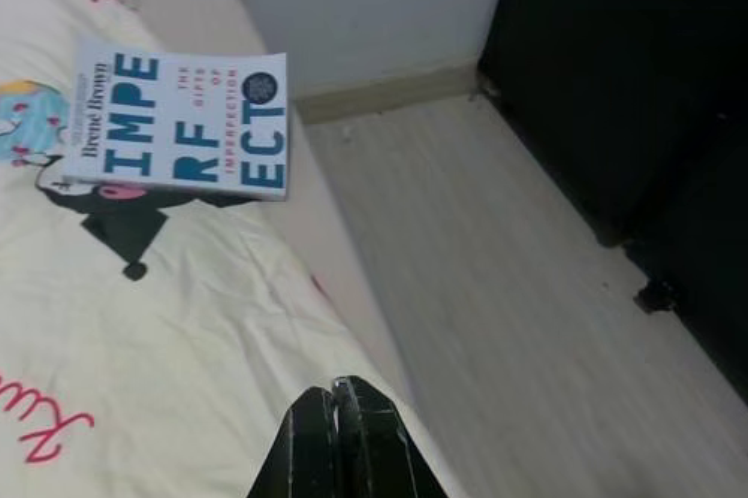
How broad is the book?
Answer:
Close to 19.5 centimetres.
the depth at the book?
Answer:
Approximately 56.1 centimetres.
